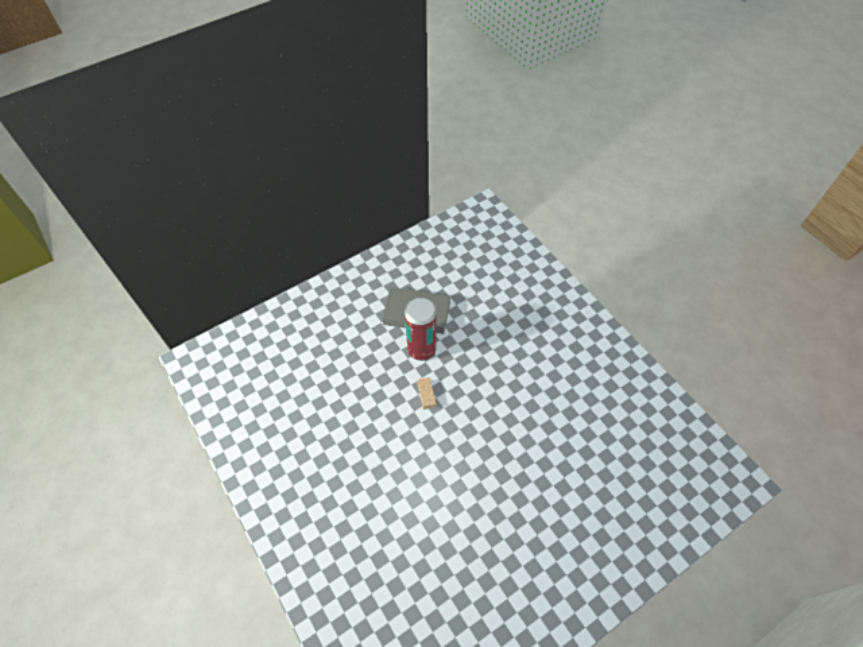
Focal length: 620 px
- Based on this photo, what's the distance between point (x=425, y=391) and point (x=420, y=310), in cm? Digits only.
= 14.9
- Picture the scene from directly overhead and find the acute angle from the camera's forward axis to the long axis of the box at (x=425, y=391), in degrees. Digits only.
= 11
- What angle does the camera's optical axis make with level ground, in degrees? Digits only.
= 58
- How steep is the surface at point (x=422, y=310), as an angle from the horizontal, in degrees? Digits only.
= 0
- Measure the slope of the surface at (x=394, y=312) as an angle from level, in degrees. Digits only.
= 1
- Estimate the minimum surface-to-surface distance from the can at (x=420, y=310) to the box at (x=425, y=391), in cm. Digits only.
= 4.0
